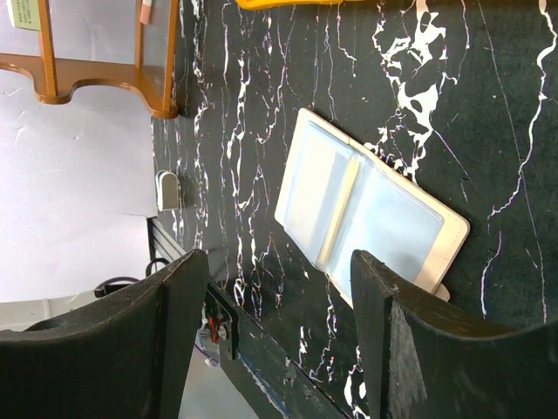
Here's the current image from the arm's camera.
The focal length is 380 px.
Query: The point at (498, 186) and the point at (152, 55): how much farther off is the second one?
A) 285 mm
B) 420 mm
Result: B)
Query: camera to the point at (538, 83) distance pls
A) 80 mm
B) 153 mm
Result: B)
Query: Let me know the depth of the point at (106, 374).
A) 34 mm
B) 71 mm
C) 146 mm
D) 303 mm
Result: B)
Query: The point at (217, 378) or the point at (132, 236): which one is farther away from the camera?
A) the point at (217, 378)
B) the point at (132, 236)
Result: B)
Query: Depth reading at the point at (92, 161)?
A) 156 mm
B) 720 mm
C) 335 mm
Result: B)
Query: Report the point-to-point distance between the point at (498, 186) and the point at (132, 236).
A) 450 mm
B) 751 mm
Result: B)
